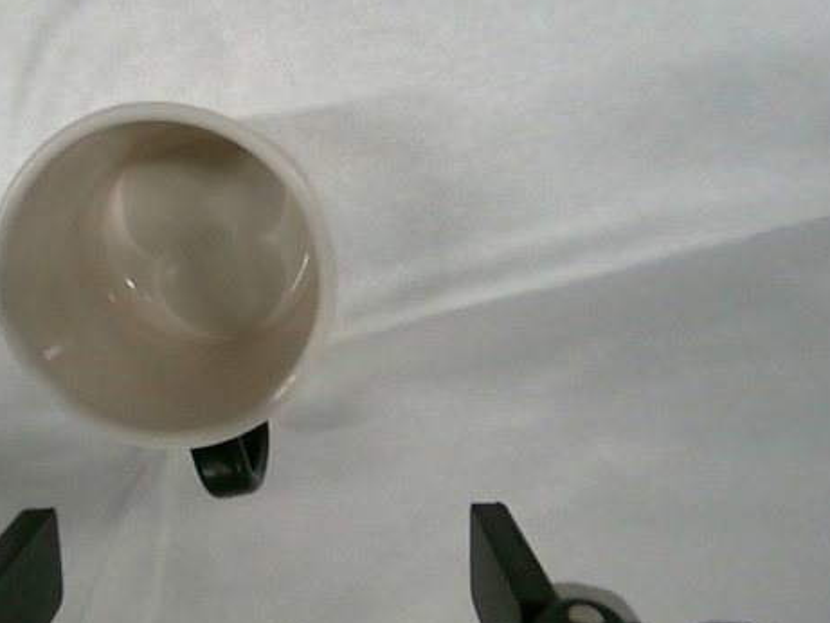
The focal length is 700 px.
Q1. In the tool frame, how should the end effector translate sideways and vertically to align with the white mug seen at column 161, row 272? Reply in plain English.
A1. The in-plane displacement from the gripper axis to the white mug seen at column 161, row 272 amounts to 4.5 centimeters left and 4.4 centimeters up.

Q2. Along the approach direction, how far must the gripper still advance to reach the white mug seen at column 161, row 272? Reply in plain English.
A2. The axial distance from the jaws to the white mug seen at column 161, row 272 is 10.1 centimeters.

